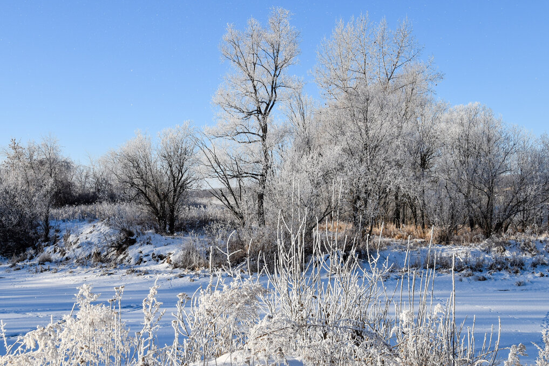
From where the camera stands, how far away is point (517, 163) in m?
16.4

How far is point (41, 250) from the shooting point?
1355 centimetres

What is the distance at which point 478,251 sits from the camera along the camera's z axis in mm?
11159

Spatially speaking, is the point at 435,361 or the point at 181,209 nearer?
the point at 435,361

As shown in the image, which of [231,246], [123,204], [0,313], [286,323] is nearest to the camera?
[286,323]

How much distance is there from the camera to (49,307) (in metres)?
6.79

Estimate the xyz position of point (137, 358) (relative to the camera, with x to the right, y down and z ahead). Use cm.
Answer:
(-111, 142, 304)

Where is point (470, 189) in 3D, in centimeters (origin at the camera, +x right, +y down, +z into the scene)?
(902, 27, 1713)

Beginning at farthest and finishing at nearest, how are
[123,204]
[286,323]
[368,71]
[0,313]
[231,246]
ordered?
[368,71]
[123,204]
[231,246]
[0,313]
[286,323]

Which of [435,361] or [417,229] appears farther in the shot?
[417,229]

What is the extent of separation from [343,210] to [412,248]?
2.88 metres

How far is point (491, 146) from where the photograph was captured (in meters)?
18.0

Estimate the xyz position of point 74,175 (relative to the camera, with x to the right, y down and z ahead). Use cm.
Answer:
(-1988, -80, 3675)

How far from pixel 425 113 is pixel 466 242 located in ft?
30.2

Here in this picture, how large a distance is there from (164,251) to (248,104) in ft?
23.2

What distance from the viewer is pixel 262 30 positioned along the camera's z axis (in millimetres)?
16050

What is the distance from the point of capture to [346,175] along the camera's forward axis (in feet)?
41.4

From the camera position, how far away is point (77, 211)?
1862cm

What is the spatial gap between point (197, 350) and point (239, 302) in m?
0.50

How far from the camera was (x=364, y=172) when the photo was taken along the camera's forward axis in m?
13.1

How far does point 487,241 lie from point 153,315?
12.0 m

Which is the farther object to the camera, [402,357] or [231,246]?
[231,246]

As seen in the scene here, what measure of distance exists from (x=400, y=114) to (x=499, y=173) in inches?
200
